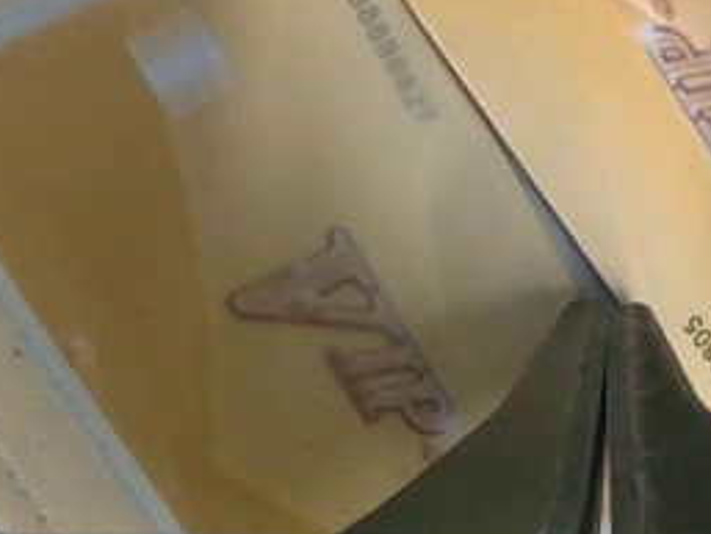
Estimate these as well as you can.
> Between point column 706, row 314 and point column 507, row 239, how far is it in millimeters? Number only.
28
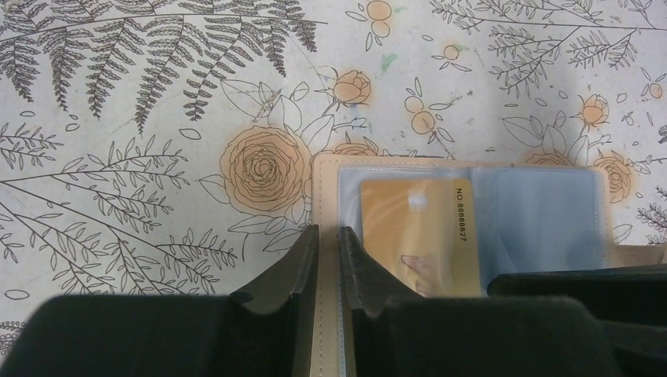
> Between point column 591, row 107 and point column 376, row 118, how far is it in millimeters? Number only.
128
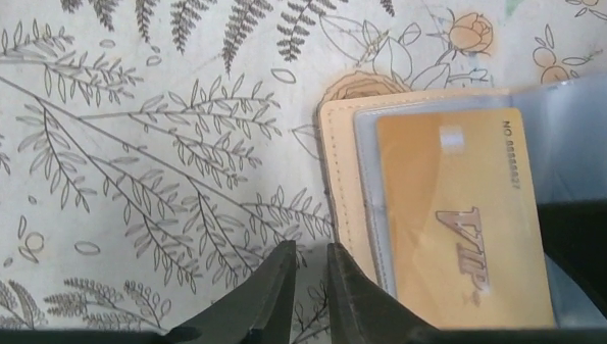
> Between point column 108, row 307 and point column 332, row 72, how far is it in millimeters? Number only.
112
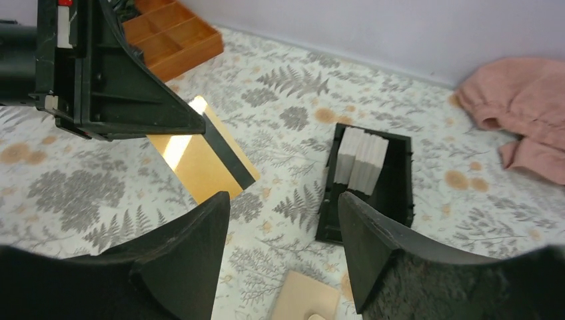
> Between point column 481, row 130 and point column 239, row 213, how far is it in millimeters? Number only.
500
